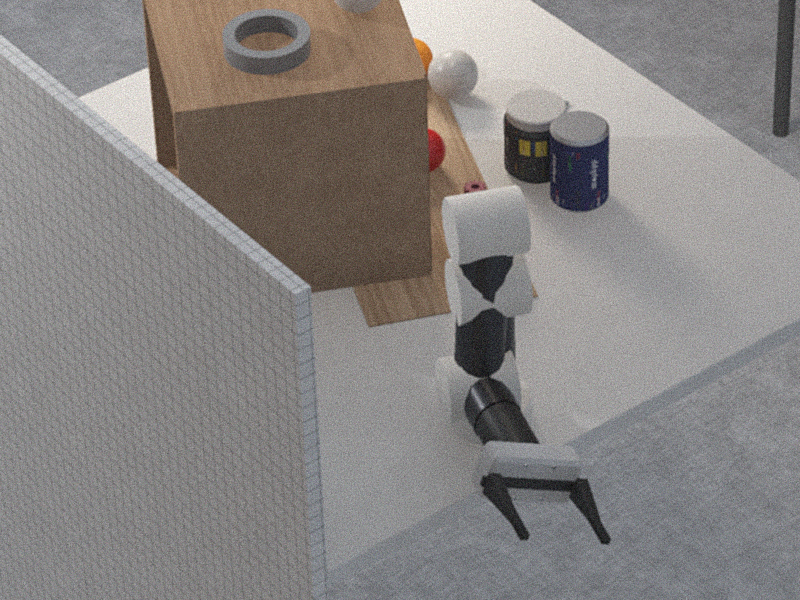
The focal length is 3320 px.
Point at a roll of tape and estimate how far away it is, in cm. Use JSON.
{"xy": [266, 58], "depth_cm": 389.9}
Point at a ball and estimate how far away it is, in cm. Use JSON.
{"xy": [453, 74], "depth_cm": 432.7}
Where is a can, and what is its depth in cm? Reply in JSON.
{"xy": [579, 161], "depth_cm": 412.2}
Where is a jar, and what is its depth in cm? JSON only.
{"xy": [530, 134], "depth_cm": 417.6}
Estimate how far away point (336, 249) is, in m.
4.026
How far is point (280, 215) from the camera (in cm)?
397.8
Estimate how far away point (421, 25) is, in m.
4.519
